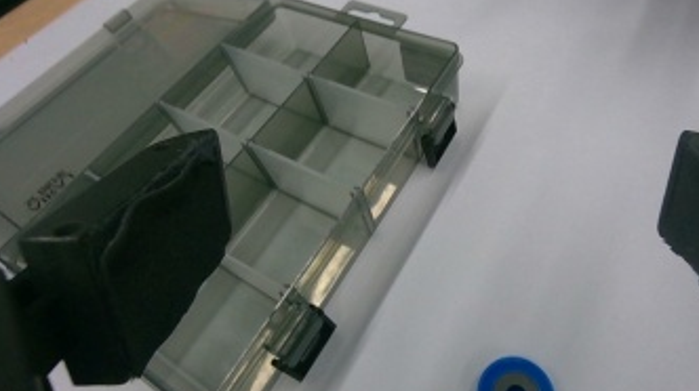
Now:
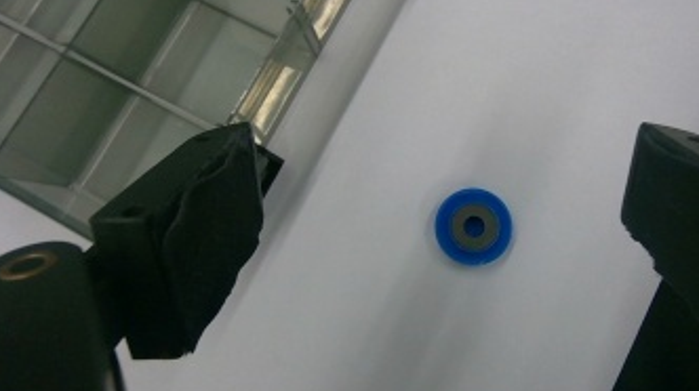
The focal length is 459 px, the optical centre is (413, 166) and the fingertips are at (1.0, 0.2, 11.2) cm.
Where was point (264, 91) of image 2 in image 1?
[324, 261]
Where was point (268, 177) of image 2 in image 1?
[320, 341]
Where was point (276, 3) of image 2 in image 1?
[342, 189]
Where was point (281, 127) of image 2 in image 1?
[336, 294]
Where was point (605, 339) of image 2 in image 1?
out of view
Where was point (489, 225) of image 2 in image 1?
out of view
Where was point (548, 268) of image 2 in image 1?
out of view
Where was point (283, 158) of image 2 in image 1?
[335, 323]
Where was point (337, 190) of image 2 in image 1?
[383, 356]
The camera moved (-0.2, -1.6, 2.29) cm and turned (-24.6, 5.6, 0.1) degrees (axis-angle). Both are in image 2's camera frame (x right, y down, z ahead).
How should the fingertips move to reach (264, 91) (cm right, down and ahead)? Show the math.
Match in image 1: (324, 261)
Lens distortion: small
With the camera's turn undone = (324, 261) rotated by (24.6, -5.6, -0.1) degrees = (275, 61)
Parallax in y = 61 - 91 = -30 px
Pixels from centre = 61 - 166 = -105 px
Depth = (focal length * move down - pixels from centre * move ahead) / parallax = (459 * (-1.6) - (-105) * 2.29) / (-30) = (-734.4 - (-240.45)) / (-30) = -493.95 / (-30) = 16.5 cm
Right of the camera = (x - centre x) * depth / focal length = (264 - 413) * 16.5 / 459 = -5.4 cm
Down from the camera = (y - centre y) * depth / focal length = (91 - 166) * 16.5 / 459 = -2.7 cm
From the fingertips = (right, down, depth) - fingertips = (-5.4, -2.7, 16.5) - (1.0, 0.2, 11.2) = (-6.4, -2.9, 5.3) cm
Would the fingertips close on that exact spot? no
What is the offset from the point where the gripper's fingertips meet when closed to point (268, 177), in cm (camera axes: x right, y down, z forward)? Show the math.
Match in image 1: (320, 341)
Lens distortion: small
With the camera's turn undone = (320, 341) rotated by (24.6, -5.6, -0.1) degrees = (279, 138)
Parallax in y = 138 - 177 = -39 px
Pixels from centre = 138 - 166 = -28 px
Depth = (focal length * move down - pixels from centre * move ahead) / parallax = (459 * (-1.6) - (-28) * 2.29) / (-39) = (-734.4 - (-64.12)) / (-39) = -670.28 / (-39) = 17.2 cm
Right of the camera = (x - centre x) * depth / focal length = (268 - 413) * 17.2 / 459 = -5.4 cm
Down from the camera = (y - centre y) * depth / focal length = (177 - 166) * 17.2 / 459 = 0.4 cm
From the fingertips = (right, down, depth) - fingertips = (-5.4, 0.4, 17.2) - (1.0, 0.2, 11.2) = (-6.4, 0.2, 6.0) cm
Would the fingertips close on that exact spot? no
